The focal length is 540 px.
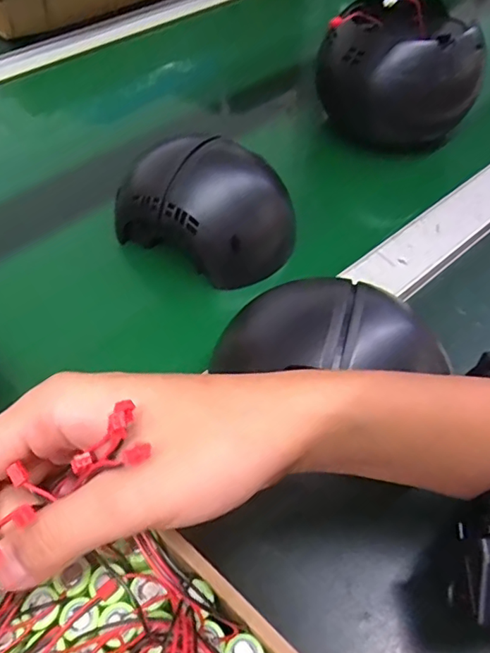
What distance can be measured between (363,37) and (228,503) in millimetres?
372

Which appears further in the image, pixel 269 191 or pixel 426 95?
pixel 426 95

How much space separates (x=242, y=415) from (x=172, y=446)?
0.94 inches

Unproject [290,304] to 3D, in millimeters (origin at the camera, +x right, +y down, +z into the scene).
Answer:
(24, -12, 286)

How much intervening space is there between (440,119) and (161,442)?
1.248 ft

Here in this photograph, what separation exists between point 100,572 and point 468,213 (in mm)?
354

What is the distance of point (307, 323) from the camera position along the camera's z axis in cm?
27.2

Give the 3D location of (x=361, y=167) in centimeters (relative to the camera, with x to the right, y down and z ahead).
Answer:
(10.5, -14.4, 48.1)

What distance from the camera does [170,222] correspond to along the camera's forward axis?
33.8cm

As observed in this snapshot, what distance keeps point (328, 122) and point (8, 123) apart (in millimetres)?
394

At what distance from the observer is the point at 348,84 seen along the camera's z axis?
0.43 metres

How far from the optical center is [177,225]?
337 millimetres

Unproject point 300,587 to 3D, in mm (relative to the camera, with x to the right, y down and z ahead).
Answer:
(26, 122, 253)

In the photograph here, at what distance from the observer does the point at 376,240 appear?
1.793 ft

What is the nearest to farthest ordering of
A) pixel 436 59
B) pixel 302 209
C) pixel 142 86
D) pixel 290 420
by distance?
pixel 290 420 < pixel 436 59 < pixel 302 209 < pixel 142 86

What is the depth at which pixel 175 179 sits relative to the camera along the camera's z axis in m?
0.34

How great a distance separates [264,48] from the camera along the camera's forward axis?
775 mm

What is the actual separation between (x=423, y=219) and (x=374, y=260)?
0.06 metres

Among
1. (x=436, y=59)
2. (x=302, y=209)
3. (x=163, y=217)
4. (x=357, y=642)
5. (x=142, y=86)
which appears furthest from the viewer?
(x=142, y=86)

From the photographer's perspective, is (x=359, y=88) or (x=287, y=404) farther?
(x=359, y=88)

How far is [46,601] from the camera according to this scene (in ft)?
0.65

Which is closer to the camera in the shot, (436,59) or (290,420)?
(290,420)

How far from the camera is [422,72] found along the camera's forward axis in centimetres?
39.7
